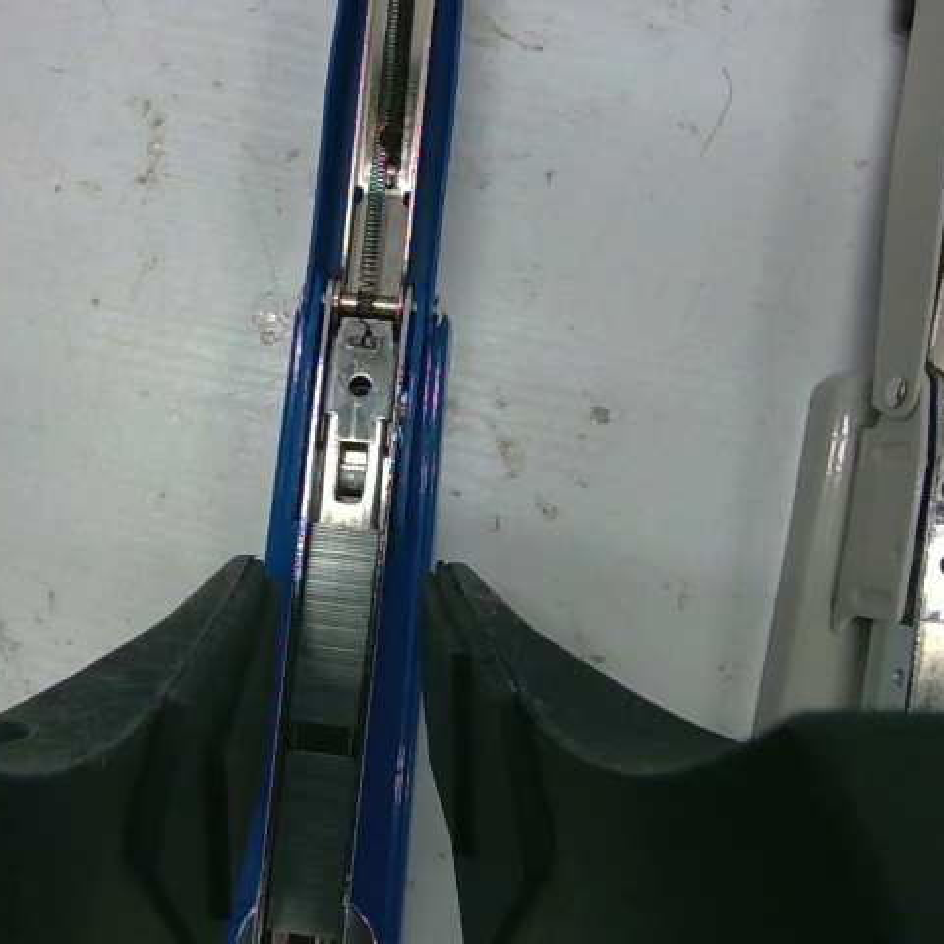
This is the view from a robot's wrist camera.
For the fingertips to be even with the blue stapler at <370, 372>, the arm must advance 3.0 centimeters.
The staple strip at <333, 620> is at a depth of 15.2 centimeters.
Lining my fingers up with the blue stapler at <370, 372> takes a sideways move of 0.4 centimeters to the right.
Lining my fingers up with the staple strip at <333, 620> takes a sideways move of 0.2 centimeters to the left.
